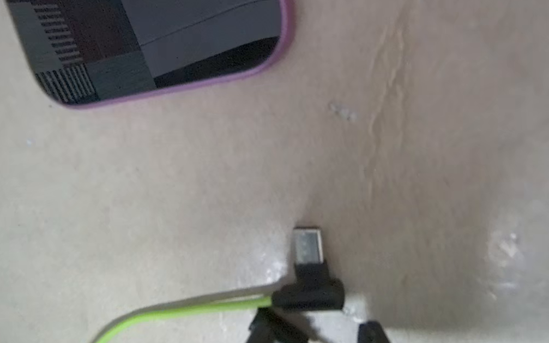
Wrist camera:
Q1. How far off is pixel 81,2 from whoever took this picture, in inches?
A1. I'd say 3.9 inches.

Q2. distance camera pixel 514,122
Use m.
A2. 0.077 metres.

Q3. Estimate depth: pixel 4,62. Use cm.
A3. Approximately 11.6 centimetres.

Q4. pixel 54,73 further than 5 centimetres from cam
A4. yes

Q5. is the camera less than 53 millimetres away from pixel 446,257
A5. no

